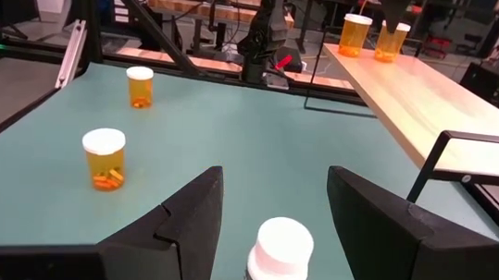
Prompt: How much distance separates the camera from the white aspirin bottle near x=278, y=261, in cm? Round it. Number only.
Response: 23

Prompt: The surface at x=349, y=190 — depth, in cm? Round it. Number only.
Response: 9

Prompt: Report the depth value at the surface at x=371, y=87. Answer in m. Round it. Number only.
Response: 0.41

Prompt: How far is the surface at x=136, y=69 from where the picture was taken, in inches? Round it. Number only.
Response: 22

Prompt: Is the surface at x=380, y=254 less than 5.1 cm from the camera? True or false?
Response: False.

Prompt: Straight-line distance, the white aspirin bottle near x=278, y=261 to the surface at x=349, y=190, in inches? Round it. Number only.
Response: 6

